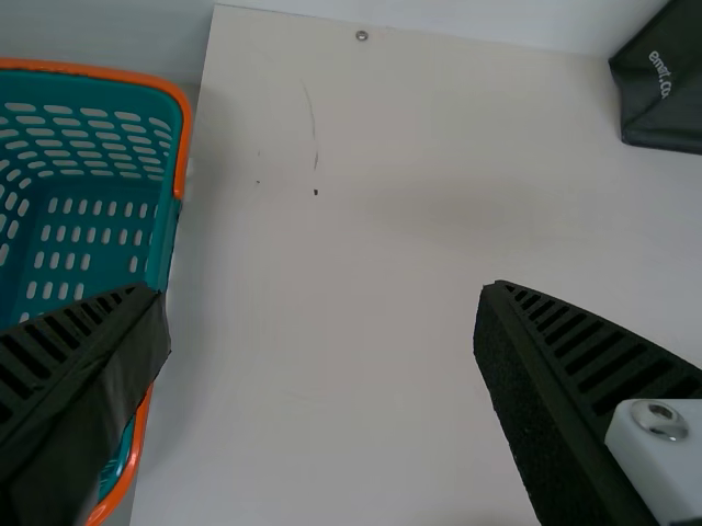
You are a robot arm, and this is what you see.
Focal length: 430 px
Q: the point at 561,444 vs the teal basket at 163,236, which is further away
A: That would be the teal basket at 163,236.
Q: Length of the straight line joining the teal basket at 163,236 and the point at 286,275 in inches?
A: Close to 4.5 inches.
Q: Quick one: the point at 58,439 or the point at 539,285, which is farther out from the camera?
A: The point at 539,285 is farther.
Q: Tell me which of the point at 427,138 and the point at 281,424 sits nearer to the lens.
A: The point at 281,424 sits closer.
